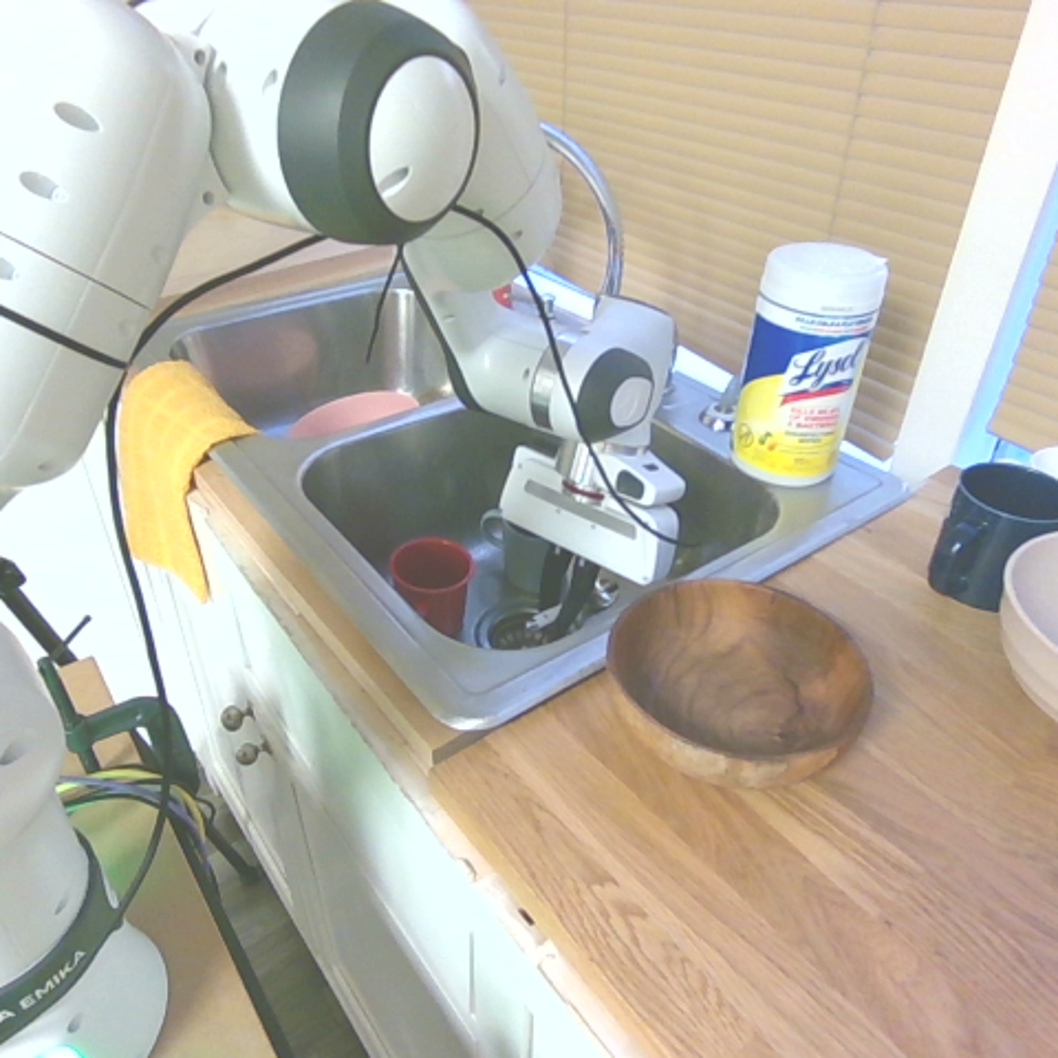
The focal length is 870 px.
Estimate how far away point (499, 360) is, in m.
0.759
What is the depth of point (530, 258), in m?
0.565
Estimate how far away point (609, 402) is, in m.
0.725
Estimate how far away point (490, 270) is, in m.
0.562
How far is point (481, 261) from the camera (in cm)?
55.3
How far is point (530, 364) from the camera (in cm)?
74.3
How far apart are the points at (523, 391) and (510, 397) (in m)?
0.017
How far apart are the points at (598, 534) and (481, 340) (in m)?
0.227
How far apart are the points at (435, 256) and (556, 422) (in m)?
0.221
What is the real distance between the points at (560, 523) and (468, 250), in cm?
39.5
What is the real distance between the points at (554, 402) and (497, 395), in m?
0.061
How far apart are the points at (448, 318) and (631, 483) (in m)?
0.232
